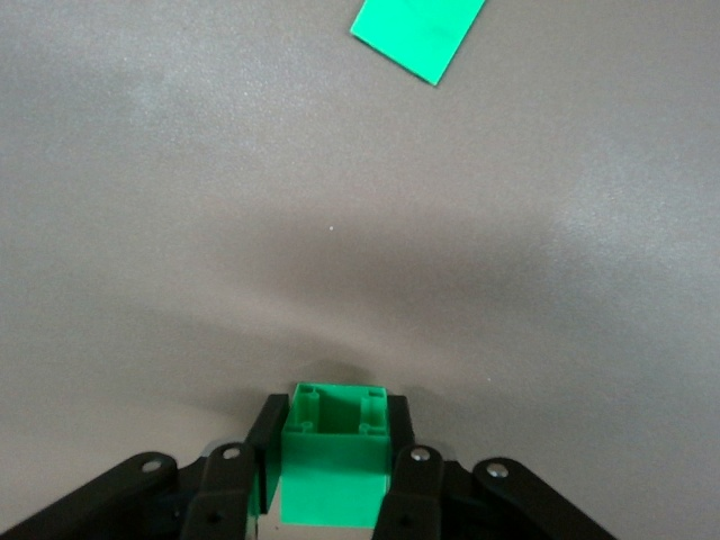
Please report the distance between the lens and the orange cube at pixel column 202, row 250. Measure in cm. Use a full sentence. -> I can't answer that: there isn't an orange cube in the photo.
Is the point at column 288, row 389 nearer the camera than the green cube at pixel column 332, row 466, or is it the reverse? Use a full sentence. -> For the point at column 288, row 389 versus the green cube at pixel column 332, row 466, closer to the camera is the green cube at pixel column 332, row 466.
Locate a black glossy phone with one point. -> I don't see the black glossy phone anywhere in the frame.
